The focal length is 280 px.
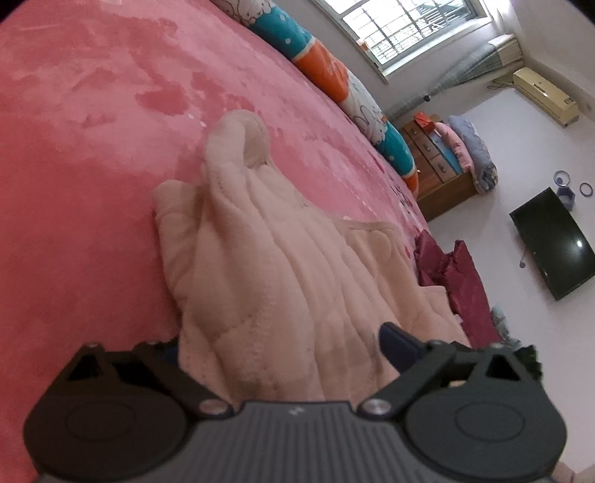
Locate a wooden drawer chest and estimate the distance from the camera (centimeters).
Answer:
[439,167], 177.1 centimeters

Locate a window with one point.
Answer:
(402, 26)

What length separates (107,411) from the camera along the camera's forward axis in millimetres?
51

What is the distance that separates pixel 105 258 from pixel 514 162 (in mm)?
2425

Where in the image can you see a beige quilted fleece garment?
(282,268)

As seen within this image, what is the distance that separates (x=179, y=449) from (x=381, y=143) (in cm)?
119.8

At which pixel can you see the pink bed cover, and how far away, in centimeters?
(93, 167), 12.8 centimeters

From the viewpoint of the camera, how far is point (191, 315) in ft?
0.394

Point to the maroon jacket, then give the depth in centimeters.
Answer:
[457, 275], 57.6 centimeters

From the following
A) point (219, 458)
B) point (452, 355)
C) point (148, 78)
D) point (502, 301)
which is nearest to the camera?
point (219, 458)

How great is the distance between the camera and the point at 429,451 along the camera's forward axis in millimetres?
44

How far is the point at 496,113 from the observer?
1778 millimetres

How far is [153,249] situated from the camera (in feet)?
0.458

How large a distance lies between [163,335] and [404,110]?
274.2cm

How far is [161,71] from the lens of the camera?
22.3 cm

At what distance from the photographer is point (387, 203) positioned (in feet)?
2.057

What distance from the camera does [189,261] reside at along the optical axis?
0.131 metres

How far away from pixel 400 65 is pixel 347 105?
1693 mm

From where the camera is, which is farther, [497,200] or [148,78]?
[497,200]

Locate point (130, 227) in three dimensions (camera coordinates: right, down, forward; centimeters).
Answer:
(-9.0, -2.0, 13.4)

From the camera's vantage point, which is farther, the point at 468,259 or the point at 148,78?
the point at 468,259

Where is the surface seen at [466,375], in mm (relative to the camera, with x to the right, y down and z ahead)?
(59, 39, 78)

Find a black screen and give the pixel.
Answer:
(554,242)
